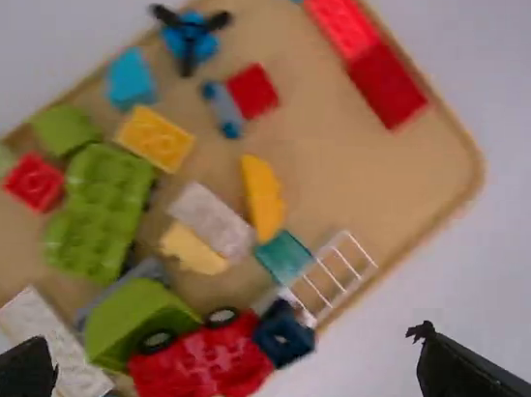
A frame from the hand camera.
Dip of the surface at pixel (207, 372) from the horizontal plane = 11 deg
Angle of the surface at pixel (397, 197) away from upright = 90 deg
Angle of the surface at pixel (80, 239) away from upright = 85 deg
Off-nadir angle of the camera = 12 deg
